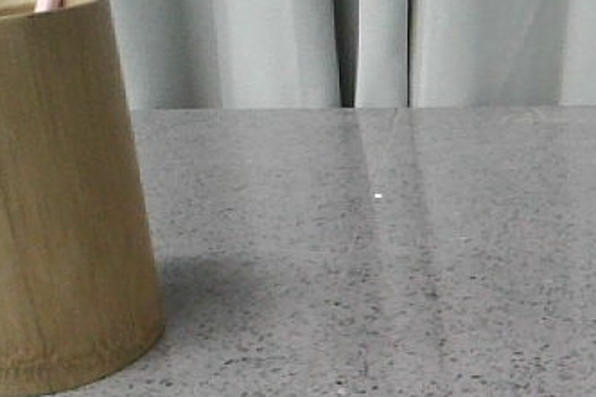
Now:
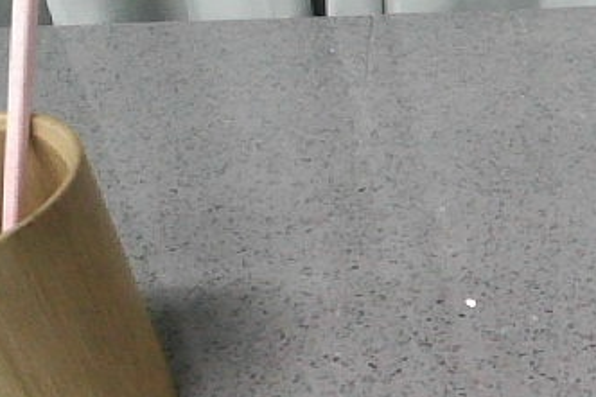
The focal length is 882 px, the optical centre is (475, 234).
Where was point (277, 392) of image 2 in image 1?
[271, 323]
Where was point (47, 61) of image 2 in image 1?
hidden
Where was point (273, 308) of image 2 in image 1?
[276, 270]
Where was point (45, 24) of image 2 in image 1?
hidden
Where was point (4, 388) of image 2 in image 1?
out of view
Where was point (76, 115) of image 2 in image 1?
hidden
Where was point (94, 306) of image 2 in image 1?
[93, 136]
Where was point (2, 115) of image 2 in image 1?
out of view
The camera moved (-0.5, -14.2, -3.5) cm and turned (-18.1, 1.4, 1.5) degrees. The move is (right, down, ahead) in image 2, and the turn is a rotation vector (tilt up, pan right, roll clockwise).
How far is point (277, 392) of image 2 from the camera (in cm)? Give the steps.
Match in image 1: (271, 323)
Lens distortion: small
Corrected for the turn = (271, 323) rotated by (18.1, -1.4, -1.5) degrees = (243, 47)
Shift in y = 47 - 392 = -345 px
Pixels from centre = 47 - 234 = -187 px
Depth = (focal length * move down - pixels from centre * move ahead) / shift = (882 * (-14.2) - (-187) * (-3.5)) / (-345) = (-12524.4 - 654.5) / (-345) = -13178.9 / (-345) = 38.2 cm
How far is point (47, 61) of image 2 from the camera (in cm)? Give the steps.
Match in image 1: hidden, so can't triangulate
Depth by eye: about 60.5 cm
